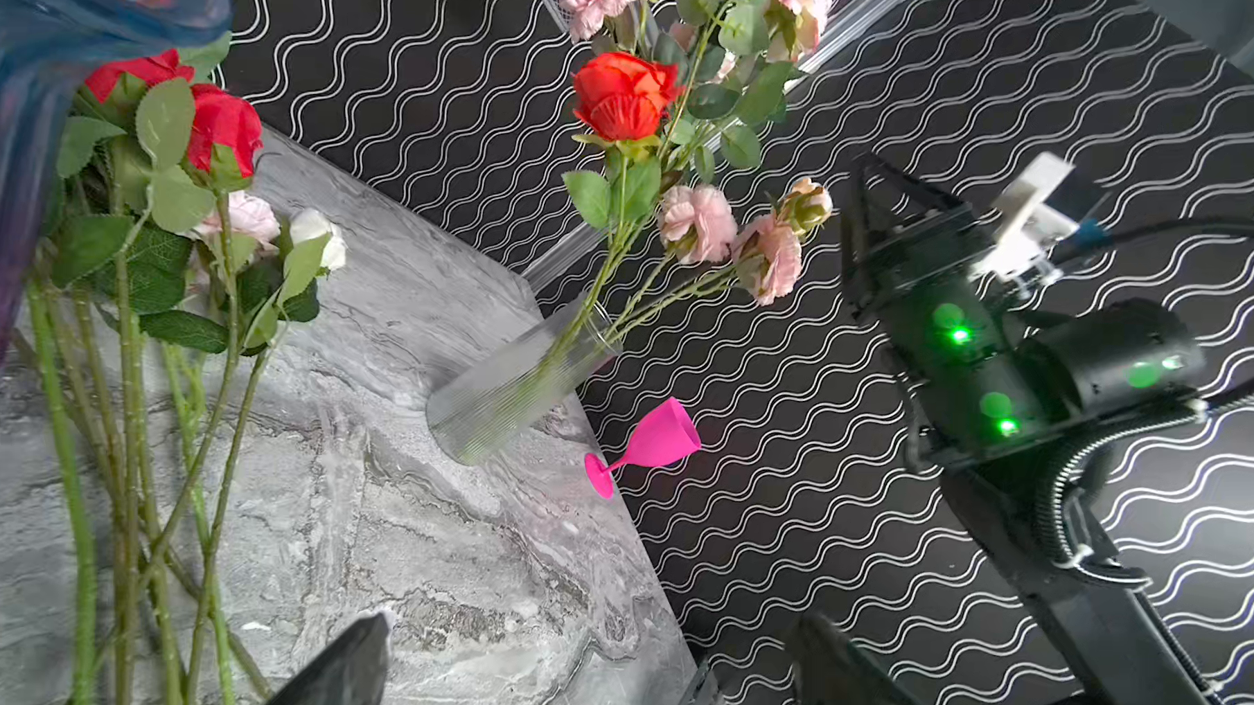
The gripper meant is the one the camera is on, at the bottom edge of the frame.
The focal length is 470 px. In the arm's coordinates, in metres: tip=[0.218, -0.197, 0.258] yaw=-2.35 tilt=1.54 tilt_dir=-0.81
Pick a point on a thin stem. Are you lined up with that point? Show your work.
Thin stem: pixel (84, 658)
Going straight down, the gripper lands: below the image
Gap right in the image ≈ -0.050 m
Gap up in the image ≈ 0.059 m
Image right, in the arm's axes = (cos(yaw), sin(yaw)) = (cos(-2.35), sin(-2.35)) = (-0.703, -0.711)
Image up, in the arm's axes = (-sin(yaw), cos(yaw)) = (0.711, -0.703)
Move = gap right · image right + gap up · image up = -0.050 · (-0.703, -0.711) + 0.059 · (0.711, -0.703) = (0.077, -0.006) m
Target = tip + move = (0.218, -0.197) + (0.077, -0.006) = (0.295, -0.203) m
Length of the move = √(0.077² + (-0.006)²) = 0.077 m
Lined up (within 0.02 m)? 0.077 ≥ 0.02, so no
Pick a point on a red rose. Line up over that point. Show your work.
Red rose: pixel (628, 89)
Going straight down, the gripper lands: below the image
Gap right in the image ≈ -0.060 m
Gap up in the image ≈ 0.285 m
Image right, in the arm's axes = (cos(yaw), sin(yaw)) = (cos(-2.35), sin(-2.35)) = (-0.703, -0.711)
Image up, in the arm's axes = (-sin(yaw), cos(yaw)) = (0.711, -0.703)
Move = gap right · image right + gap up · image up = -0.060 · (-0.703, -0.711) + 0.285 · (0.711, -0.703) = (0.245, -0.158) m
Target = tip + move = (0.218, -0.197) + (0.245, -0.158) = (0.463, -0.355) m
Length of the move = √(0.245² + (-0.158)²) = 0.292 m
Already lined up (within 0.02 m)? 0.292 ≥ 0.02, so no
